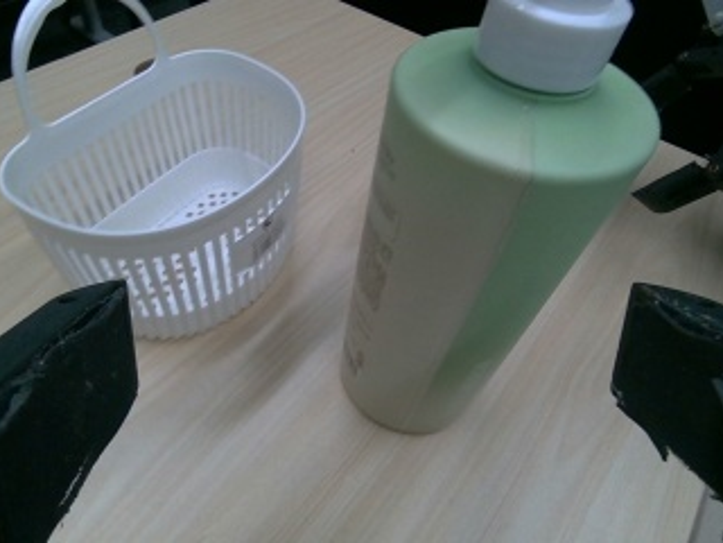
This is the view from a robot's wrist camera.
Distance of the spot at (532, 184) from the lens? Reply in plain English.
0.129 meters or so.
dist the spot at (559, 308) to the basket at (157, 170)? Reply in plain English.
My estimate is 0.281 meters.
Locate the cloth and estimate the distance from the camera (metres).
I don't see any cloth in this image.
